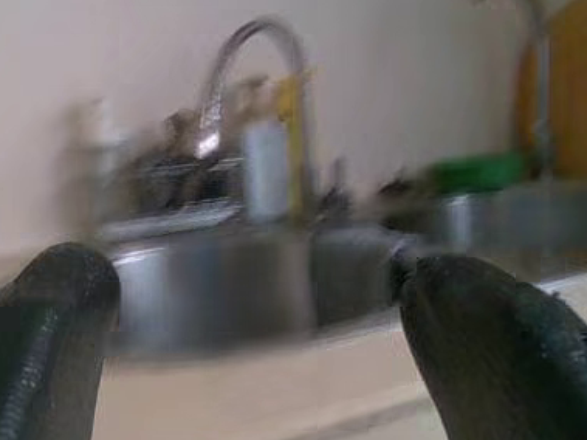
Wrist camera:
What's the camera's distance to pixel (243, 33)? -> 68.5 cm
Tell me the distance from the viewpoint to pixel (6, 0). -> 75.4 cm
What's the front-to-back distance from pixel (553, 406) to pixel (211, 248), relative to the camera? -> 70.6 cm
Tell me the distance from the viewpoint to pixel (2, 55). -> 75.5 cm
Tell me the distance between the camera and pixel (209, 174). -> 81.9 cm
What's the spatial distance between pixel (243, 33) and pixel (211, 248)? -> 26.0 cm
Let me know the depth of pixel (123, 211). -> 79.5 cm
